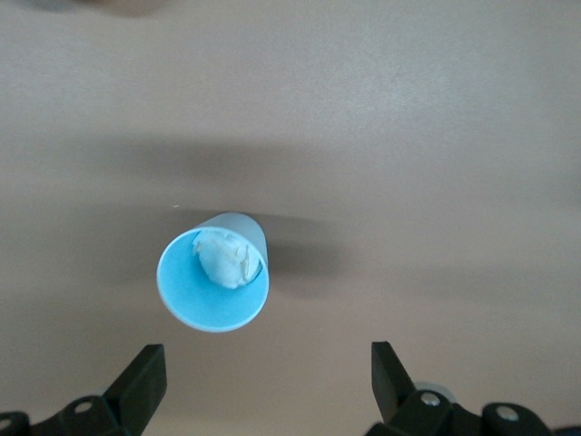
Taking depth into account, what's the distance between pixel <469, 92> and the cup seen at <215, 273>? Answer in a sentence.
Between pixel <469, 92> and the cup seen at <215, 273>, the distance is 9.8 inches.
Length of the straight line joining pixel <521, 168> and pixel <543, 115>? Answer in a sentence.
The straight-line distance between pixel <521, 168> and pixel <543, 115> is 1.7 inches.
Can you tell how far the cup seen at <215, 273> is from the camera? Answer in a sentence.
In camera coordinates, the cup seen at <215, 273> has a depth of 11.7 inches.
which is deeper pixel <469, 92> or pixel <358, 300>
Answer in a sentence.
From the camera's viewpoint, the farther of pixel <469, 92> and pixel <358, 300> is pixel <358, 300>.
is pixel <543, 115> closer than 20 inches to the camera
yes
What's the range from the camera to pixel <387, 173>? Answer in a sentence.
Pixel <387, 173> sits 11.4 inches from the camera.
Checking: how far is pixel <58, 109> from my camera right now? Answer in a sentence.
Relative to the camera, pixel <58, 109> sits at a depth of 11.1 inches.
